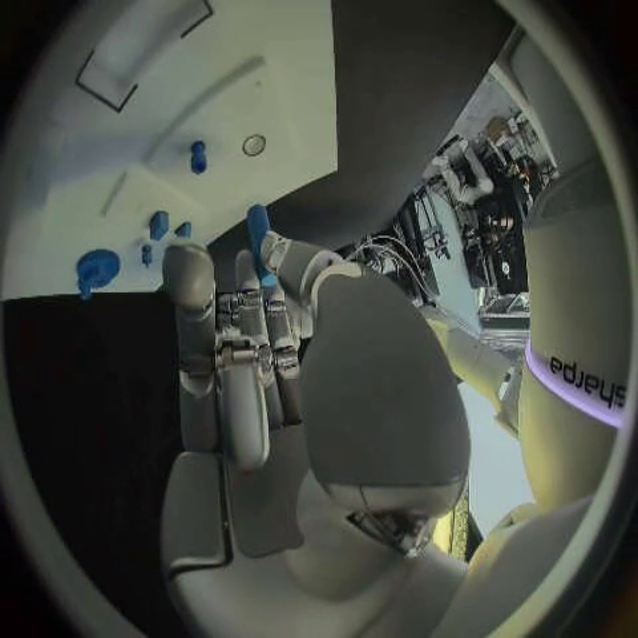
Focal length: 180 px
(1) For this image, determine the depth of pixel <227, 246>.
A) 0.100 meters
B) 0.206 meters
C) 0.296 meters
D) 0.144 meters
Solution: C)
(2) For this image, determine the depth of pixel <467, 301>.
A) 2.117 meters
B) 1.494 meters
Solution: A)
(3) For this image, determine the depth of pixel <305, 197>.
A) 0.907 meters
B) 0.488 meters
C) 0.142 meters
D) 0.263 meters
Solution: D)
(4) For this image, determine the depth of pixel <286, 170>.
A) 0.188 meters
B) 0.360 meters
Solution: A)
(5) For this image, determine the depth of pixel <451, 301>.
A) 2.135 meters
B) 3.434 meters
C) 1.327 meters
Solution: A)
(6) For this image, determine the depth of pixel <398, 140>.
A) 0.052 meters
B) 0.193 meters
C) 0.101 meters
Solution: B)
